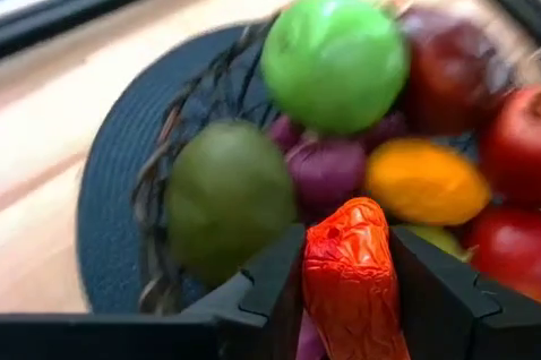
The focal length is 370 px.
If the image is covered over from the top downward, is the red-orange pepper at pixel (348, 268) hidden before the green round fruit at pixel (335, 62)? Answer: no
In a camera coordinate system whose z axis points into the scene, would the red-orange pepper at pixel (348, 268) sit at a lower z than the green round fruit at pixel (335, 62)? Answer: yes
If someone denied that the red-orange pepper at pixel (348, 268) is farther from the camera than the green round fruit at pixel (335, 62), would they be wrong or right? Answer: right
